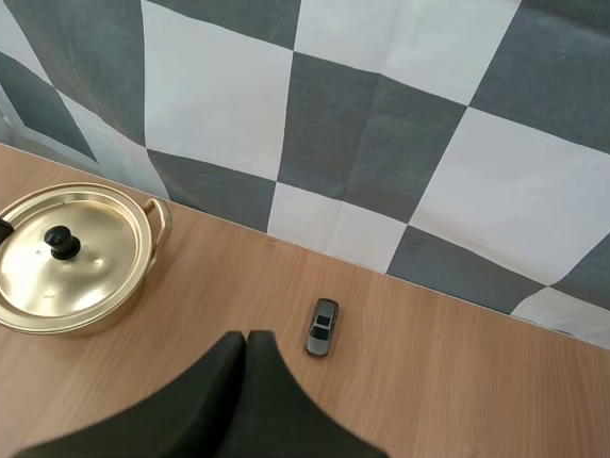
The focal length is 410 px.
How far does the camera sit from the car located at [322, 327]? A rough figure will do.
45 cm.
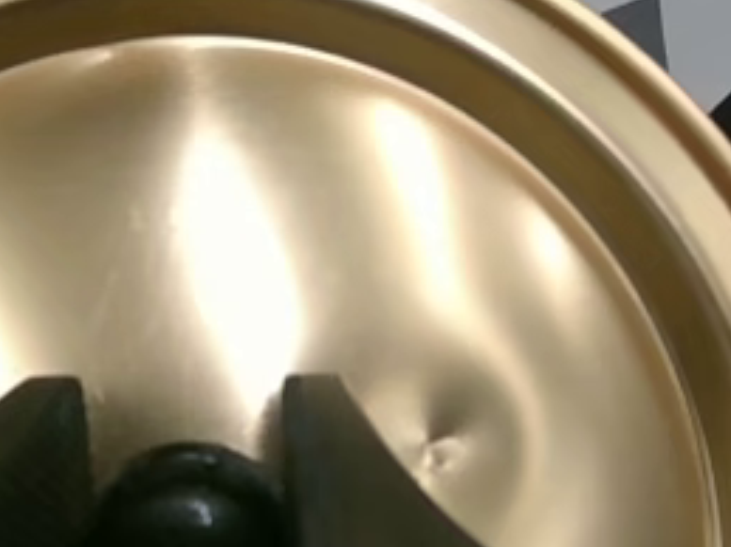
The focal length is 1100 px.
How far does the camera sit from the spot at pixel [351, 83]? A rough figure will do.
15 cm.
